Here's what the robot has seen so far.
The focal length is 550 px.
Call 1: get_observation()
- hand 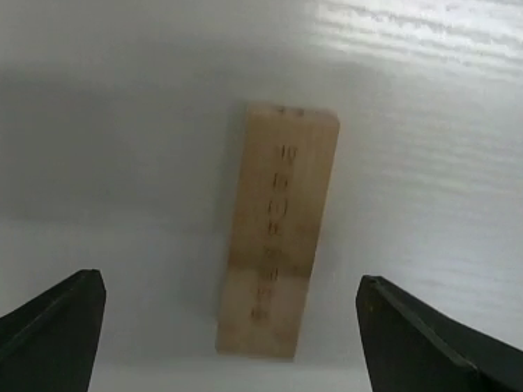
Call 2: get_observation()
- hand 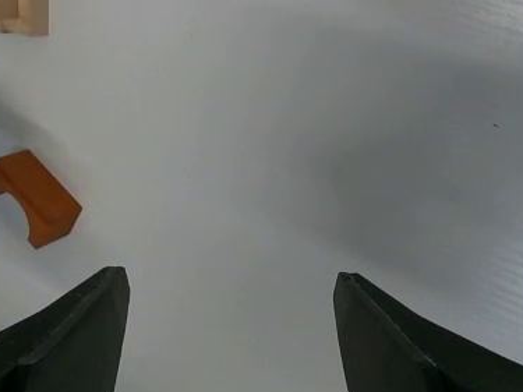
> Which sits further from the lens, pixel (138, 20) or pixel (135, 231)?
Pixel (135, 231)
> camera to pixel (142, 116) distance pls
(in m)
Around 0.313 m
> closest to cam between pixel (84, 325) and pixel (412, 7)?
Pixel (84, 325)
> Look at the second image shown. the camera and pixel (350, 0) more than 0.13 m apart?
Yes
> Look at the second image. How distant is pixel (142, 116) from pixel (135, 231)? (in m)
Around 0.075 m
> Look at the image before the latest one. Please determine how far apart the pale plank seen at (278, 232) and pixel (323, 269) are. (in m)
Around 0.025 m
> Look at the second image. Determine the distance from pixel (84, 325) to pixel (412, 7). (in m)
Around 0.183 m
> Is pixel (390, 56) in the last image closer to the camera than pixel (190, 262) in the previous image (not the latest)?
No
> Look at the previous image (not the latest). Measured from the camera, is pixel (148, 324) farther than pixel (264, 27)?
Yes
